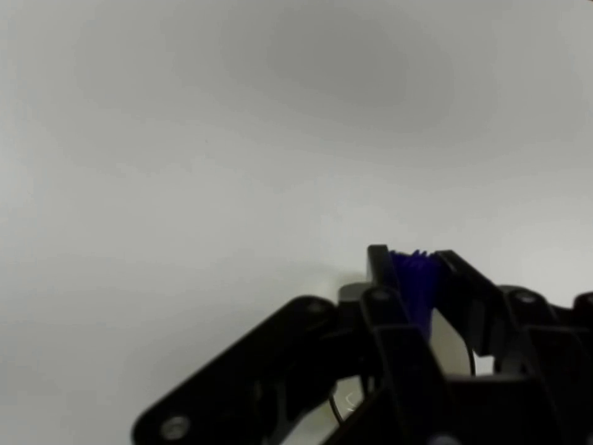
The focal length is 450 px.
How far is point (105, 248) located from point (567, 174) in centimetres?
41.3

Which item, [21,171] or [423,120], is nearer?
[21,171]

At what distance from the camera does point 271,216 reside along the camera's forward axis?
351 mm

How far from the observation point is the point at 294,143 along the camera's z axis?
0.369 metres

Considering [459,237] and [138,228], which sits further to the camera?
[459,237]

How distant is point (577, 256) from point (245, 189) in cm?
31.3

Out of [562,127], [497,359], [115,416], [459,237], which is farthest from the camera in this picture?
[562,127]

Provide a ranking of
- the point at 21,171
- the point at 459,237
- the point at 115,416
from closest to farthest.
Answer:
the point at 115,416
the point at 21,171
the point at 459,237

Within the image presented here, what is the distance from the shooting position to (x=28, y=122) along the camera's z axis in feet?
1.084

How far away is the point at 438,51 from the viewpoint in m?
0.420

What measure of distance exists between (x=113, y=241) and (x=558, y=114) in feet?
1.393

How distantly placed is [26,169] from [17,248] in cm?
5.4

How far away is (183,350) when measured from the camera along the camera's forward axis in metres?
0.318

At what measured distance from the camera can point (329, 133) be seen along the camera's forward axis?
377 millimetres

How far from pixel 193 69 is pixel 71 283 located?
0.181 m

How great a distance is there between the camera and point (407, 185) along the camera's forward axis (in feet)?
1.254

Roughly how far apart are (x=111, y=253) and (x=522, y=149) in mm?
367

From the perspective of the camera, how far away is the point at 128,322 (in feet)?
1.034

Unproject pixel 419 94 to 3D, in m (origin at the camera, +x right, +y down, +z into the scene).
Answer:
(0.112, -0.117, 0.406)

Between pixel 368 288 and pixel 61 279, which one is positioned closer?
pixel 368 288

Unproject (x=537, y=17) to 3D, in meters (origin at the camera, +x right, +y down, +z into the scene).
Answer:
(0.253, -0.216, 0.459)

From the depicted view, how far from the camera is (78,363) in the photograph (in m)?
0.304

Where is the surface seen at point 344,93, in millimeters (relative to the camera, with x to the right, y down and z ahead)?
(42, -112, 389)
